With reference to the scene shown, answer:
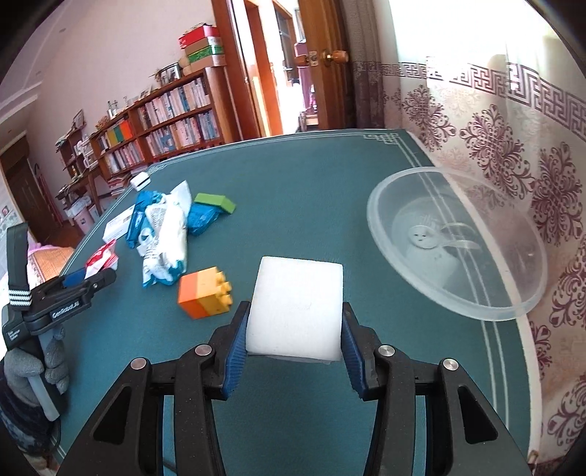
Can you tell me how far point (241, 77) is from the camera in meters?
1.174

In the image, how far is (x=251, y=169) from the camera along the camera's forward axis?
1.336 feet

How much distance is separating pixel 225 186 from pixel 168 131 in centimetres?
151.5

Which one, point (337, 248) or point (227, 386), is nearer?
point (227, 386)

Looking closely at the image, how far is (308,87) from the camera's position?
228.6cm

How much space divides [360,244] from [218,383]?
20.2 centimetres

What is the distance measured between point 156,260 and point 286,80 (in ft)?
10.656

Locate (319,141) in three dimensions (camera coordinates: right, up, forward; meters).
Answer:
(0.057, 0.236, 0.457)

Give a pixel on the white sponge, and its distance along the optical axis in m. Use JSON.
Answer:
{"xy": [296, 307], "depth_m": 0.103}

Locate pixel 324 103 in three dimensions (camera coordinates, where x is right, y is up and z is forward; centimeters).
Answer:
(10.3, 48.3, 63.7)

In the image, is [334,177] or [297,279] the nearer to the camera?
[297,279]

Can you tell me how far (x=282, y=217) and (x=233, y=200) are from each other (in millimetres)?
101

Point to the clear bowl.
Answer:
(454,249)

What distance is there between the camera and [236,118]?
1382mm

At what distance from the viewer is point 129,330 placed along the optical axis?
197 millimetres

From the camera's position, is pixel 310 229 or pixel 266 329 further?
pixel 310 229

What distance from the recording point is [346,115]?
2.818 ft

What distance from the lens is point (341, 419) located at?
0.396 feet

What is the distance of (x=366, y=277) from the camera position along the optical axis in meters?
0.202
